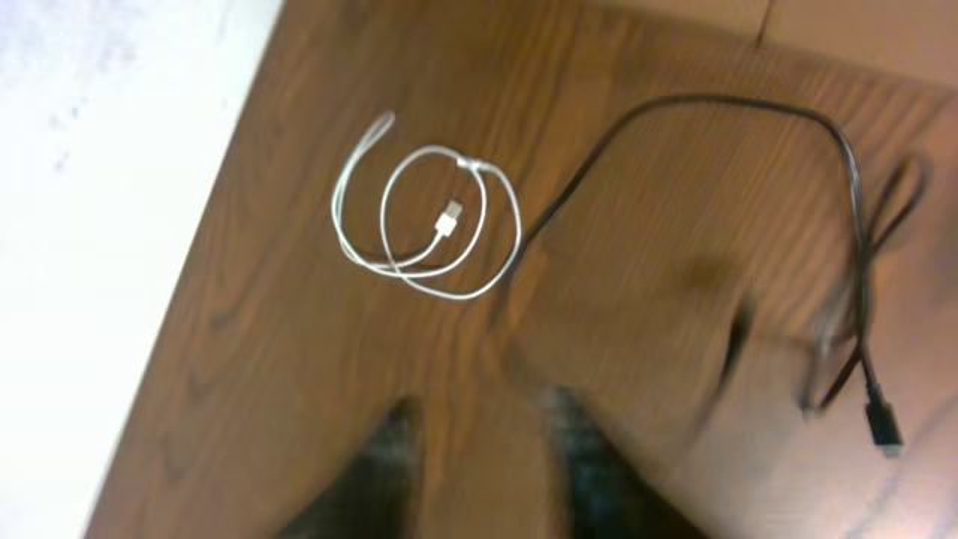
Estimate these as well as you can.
* **left or right the small white plug at x=446, y=219:** Left.
* **left or right the black plug at x=886, y=434:** Right.
* **gripper advance to level with the black plug at x=886, y=434:** 5.3 inches.
